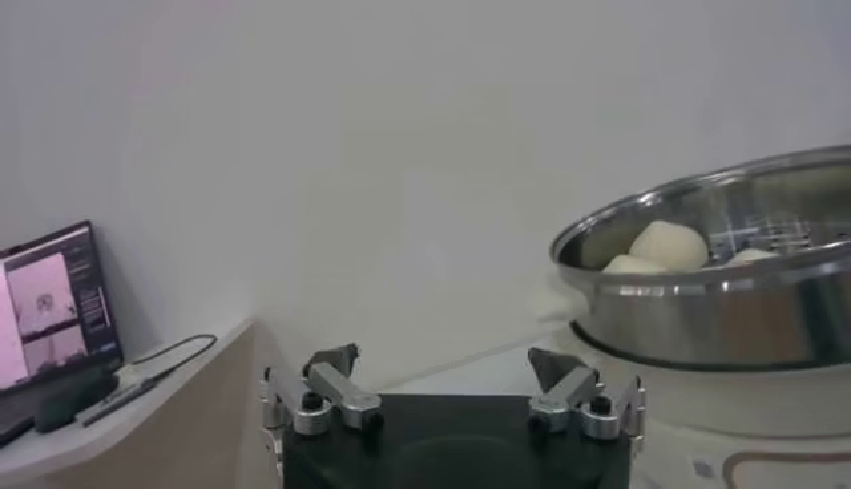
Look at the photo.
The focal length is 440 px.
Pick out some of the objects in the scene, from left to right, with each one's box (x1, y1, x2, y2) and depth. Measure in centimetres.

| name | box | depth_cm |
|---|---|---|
| black laptop | [0, 222, 122, 446] | 75.0 |
| metal steamer pot | [537, 146, 851, 372] | 26.7 |
| white electric cooker | [554, 328, 851, 489] | 29.3 |
| white steamed bun | [602, 255, 668, 274] | 40.1 |
| white steamed bun | [629, 221, 709, 272] | 43.9 |

